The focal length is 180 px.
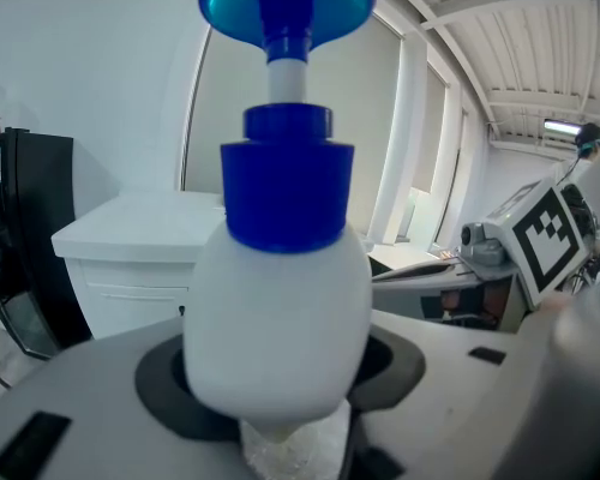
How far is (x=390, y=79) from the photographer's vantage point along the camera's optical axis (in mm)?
1154

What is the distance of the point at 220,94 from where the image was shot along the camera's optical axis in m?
0.700

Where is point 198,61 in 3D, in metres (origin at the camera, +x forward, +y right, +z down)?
(0.567, -0.502, -0.897)

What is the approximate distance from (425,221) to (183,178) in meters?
2.531

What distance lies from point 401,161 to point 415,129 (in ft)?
1.080

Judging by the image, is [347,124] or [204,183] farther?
[347,124]

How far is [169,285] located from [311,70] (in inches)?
53.81

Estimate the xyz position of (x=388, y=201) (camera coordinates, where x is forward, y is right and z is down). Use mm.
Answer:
(1475, 766, -321)

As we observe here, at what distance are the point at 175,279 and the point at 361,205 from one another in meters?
1.454

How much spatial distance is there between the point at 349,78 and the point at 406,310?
5.009ft

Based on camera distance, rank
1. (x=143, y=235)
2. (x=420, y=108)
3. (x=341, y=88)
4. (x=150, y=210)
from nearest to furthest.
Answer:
(x=143, y=235) → (x=150, y=210) → (x=341, y=88) → (x=420, y=108)

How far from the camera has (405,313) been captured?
0.141m

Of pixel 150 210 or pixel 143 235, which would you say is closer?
pixel 143 235

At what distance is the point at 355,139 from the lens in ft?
4.027

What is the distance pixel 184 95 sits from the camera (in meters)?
0.536

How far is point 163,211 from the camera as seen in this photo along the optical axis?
1.778 feet

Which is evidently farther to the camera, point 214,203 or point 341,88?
point 341,88

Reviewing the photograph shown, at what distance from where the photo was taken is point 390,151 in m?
1.391

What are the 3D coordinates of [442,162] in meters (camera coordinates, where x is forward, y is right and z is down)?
(1.790, 1.747, -0.872)

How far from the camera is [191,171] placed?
2.636 feet

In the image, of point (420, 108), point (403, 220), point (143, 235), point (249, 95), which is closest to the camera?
point (143, 235)

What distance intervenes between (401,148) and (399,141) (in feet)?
0.234

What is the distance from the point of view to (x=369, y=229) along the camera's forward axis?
1.661 m
